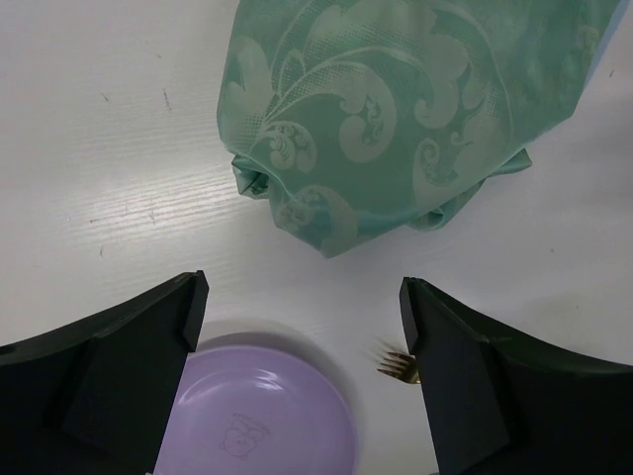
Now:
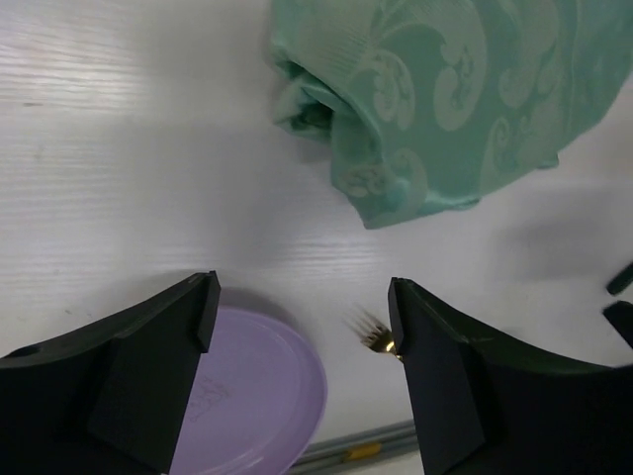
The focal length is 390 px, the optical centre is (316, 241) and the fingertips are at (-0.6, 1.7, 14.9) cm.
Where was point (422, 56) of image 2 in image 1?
[320, 115]
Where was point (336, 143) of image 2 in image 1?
[271, 195]
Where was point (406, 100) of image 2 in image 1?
[303, 150]
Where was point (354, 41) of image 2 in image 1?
[253, 122]
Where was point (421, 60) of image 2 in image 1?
[319, 118]
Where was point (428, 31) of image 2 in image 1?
[325, 96]
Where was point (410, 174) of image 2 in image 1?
[327, 203]
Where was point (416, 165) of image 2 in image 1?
[330, 195]
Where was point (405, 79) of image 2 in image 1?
[301, 136]
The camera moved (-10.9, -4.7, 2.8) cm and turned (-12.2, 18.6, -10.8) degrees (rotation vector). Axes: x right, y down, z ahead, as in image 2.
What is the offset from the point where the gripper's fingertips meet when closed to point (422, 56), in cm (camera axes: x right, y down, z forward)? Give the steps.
Same point in image 1: (320, 115)
Lens distortion: small
With the camera's turn undone = (320, 115) rotated by (12.2, -18.6, 10.8) degrees = (220, -3)
Disparity in x = 220 - 422 = -202 px
Pixels from centre = 220 - 316 = -96 px
Depth = (focal length · move right - pixels from centre · move ahead) / disparity = (390 · (-10.9) - (-96) · 2.8) / (-202) = (-4251 - (-268.8)) / (-202) = -3982.2 / (-202) = 19.7 cm
Right of the camera = (x - centre x) · depth / focal length = (422 - 316) · 19.7 / 390 = 5.4 cm
Down from the camera = (y - centre y) · depth / focal length = (56 - 241) · 19.7 / 390 = -9.3 cm
From the fingertips = (right, down, depth) - fingertips = (5.4, -9.3, 19.7) - (-0.6, 1.7, 14.9) = (6.0, -11.0, 4.8) cm
Between the fingers? no
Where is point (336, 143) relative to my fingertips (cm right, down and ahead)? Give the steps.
Same point in image 1: (271, 195)
Lens distortion: small
With the camera's turn undone = (271, 195) rotated by (12.2, -18.6, 10.8) degrees = (146, 76)
Disparity in x = 146 - 336 = -190 px
Pixels from centre = 146 - 316 = -170 px
Depth = (focal length · move right - pixels from centre · move ahead) / disparity = (390 · (-10.9) - (-170) · 2.8) / (-190) = (-4251 - (-476)) / (-190) = -3775 / (-190) = 19.9 cm
Right of the camera = (x - centre x) · depth / focal length = (336 - 316) · 19.9 / 390 = 1.0 cm
Down from the camera = (y - centre y) · depth / focal length = (143 - 241) · 19.9 / 390 = -5.0 cm
From the fingertips = (right, down, depth) - fingertips = (1.0, -5.0, 19.9) - (-0.6, 1.7, 14.9) = (1.6, -6.7, 5.0) cm
Between the fingers? no
